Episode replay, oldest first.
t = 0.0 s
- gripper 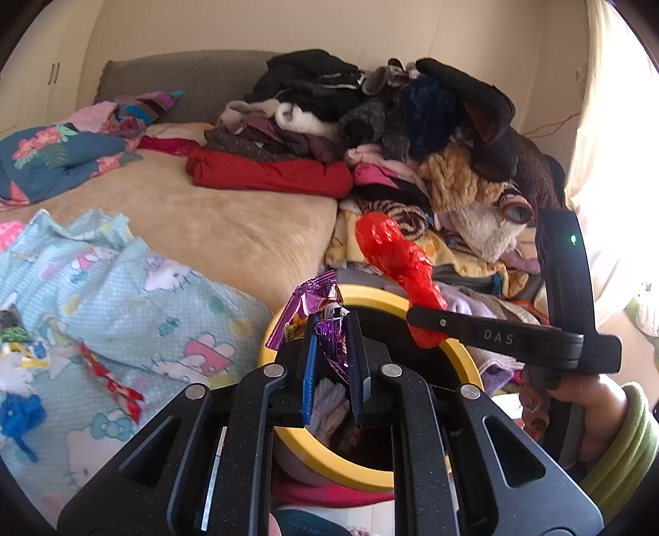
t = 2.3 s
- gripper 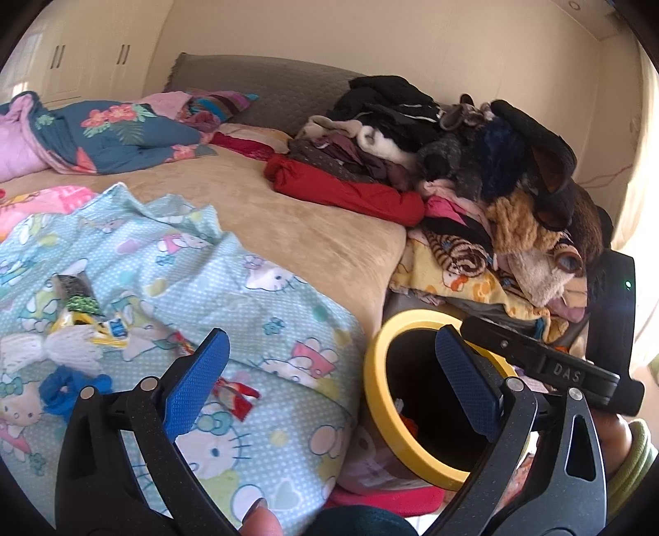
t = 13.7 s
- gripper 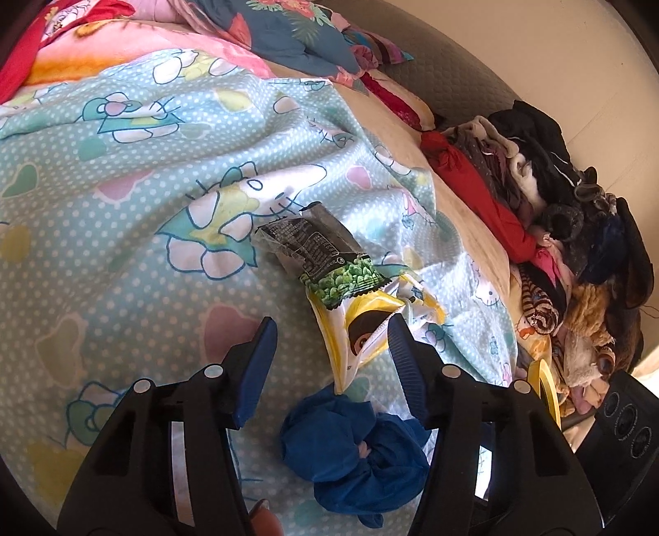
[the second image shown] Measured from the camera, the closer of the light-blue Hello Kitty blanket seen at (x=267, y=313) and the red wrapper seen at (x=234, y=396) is the red wrapper.
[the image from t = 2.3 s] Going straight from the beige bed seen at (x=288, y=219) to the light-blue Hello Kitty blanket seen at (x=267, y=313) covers 34.2 centimeters.
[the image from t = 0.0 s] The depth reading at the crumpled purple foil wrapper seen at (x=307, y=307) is 13.1 centimeters.
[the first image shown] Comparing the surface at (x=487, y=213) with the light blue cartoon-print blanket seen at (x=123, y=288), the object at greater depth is the surface at (x=487, y=213).
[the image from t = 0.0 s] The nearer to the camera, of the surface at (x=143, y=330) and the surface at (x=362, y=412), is the surface at (x=362, y=412).
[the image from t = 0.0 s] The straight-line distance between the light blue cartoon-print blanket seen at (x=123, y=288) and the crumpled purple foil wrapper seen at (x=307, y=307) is 27.3 centimeters.
